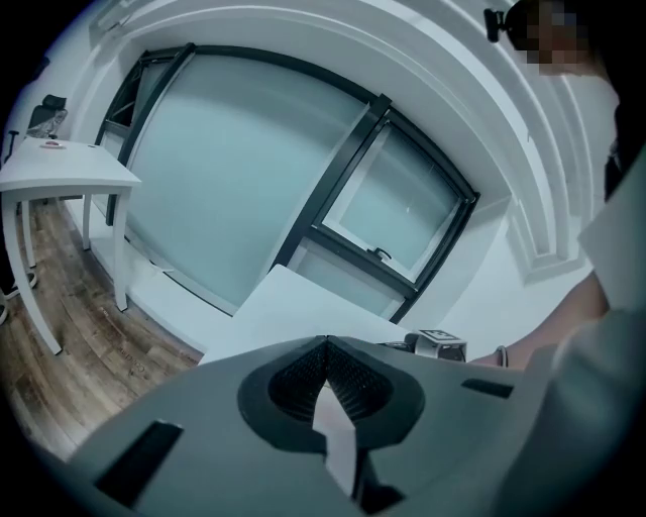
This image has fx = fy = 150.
I'd like the distance from the camera to the spot at pixel (263, 167). Report lengths in centimeters.
Answer: 73.2 cm
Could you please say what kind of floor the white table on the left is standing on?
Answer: It is standing on a brown floor with a wood-plank look.
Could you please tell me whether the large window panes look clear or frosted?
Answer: The large window panes look frosted, with nothing visible through them.
Please tell me the depth of the table at pixel (293, 302) as seen from the camera. Report lengths in centimeters.
Answer: 39.5 cm
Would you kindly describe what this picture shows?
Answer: A fisheye view from behind a grey gripper shows a white room with a large dark-framed window, white tables, an office chair, and a person at the right whose face is blurred out.
